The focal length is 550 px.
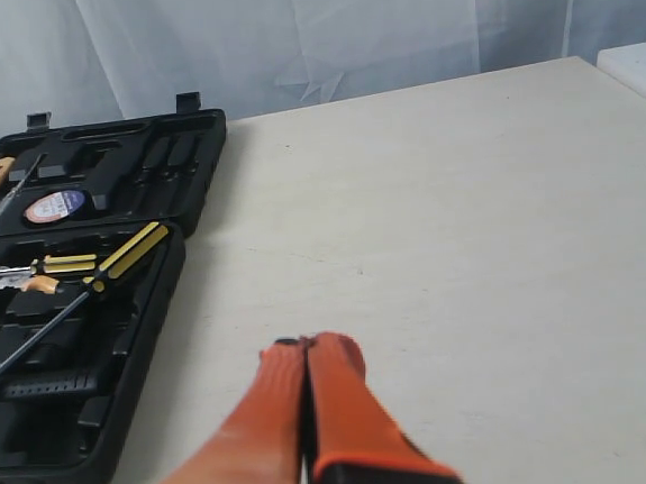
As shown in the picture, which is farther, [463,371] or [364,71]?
[364,71]

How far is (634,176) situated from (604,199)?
4.0 cm

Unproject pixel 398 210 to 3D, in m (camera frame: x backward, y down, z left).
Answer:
(-0.458, -0.026, -0.062)

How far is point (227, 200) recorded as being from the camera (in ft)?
1.684

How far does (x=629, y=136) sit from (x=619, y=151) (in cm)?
2.7

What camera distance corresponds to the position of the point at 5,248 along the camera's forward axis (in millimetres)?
444

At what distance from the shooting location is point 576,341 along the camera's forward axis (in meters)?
0.328

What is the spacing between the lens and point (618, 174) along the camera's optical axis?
452mm

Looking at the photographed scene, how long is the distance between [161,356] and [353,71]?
49.0 centimetres

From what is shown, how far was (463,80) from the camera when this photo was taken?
647mm

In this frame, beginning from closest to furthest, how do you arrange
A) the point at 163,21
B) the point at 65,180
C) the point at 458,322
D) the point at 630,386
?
the point at 630,386 < the point at 458,322 < the point at 65,180 < the point at 163,21

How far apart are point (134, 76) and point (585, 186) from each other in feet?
1.733

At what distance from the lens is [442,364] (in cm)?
32.8

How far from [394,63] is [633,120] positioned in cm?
30.9

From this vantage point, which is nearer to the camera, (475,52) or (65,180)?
(65,180)

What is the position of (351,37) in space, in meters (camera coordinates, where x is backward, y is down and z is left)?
(-0.699, -0.259, -0.035)

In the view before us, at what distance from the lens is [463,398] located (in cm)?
30.8

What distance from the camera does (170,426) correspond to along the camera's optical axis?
32.2 centimetres

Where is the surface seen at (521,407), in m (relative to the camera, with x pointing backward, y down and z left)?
(-0.299, 0.087, -0.105)

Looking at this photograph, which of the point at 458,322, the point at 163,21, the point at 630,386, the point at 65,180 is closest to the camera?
the point at 630,386

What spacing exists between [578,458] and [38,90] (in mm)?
689

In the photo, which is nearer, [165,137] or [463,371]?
[463,371]

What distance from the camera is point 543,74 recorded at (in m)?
0.624
